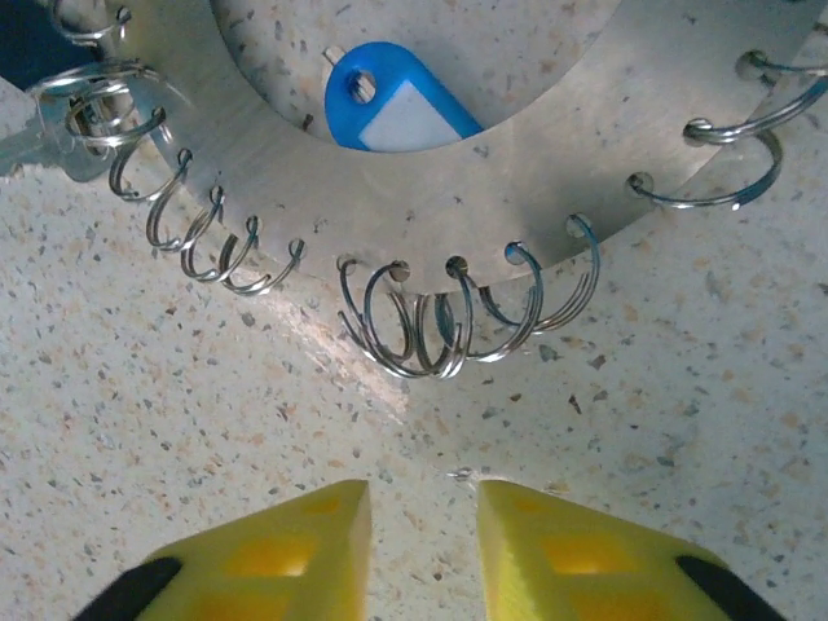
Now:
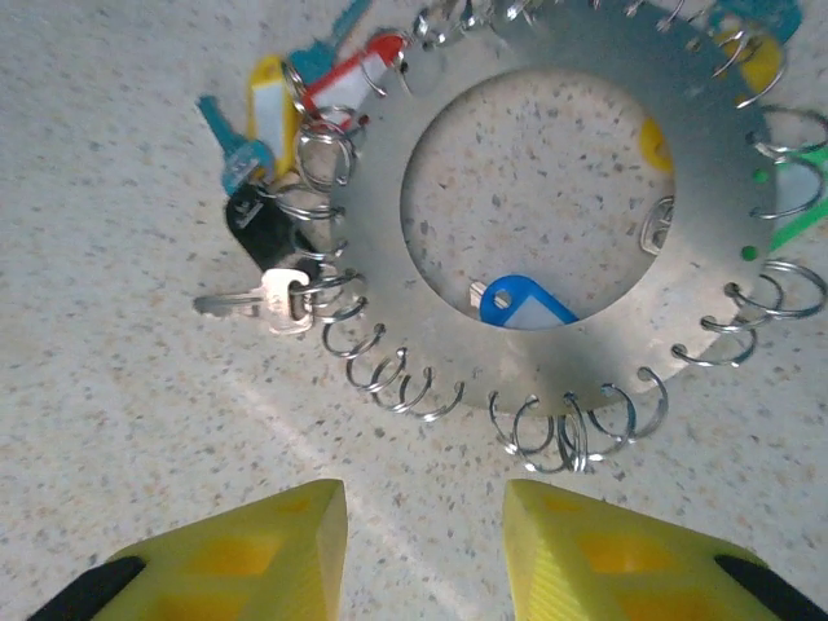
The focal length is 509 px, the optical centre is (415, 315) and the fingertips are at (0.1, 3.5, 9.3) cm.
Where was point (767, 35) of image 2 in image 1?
out of view
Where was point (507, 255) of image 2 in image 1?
[371, 10]
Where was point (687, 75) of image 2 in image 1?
out of view
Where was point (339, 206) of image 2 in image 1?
out of view
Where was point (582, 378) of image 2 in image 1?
[477, 233]
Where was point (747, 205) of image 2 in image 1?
out of view
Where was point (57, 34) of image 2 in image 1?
out of view
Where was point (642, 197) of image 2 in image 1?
out of view
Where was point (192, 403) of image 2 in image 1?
[12, 298]
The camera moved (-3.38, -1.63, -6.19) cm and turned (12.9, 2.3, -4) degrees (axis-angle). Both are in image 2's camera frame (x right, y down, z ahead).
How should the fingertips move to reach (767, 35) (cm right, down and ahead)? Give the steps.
Same point in image 1: out of view, so can't triangulate
Estimated depth ≈ 15.4 cm
Right of the camera ≈ 10.8 cm
Down from the camera ≈ -8.6 cm
From the fingertips = (right, down, depth) - fingertips = (10.8, -8.6, 15.4) - (0.1, 3.5, 9.3) = (10.7, -12.1, 6.1) cm
Between the fingers? no
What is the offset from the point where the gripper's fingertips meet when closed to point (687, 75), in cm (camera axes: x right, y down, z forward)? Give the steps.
Same point in image 1: out of view, so can't triangulate
Estimated depth ≈ 15.2 cm
Right of the camera ≈ 8.2 cm
Down from the camera ≈ -7.3 cm
From the fingertips = (right, down, depth) - fingertips = (8.2, -7.3, 15.2) - (0.1, 3.5, 9.3) = (8.1, -10.8, 5.9) cm
Between the fingers? no
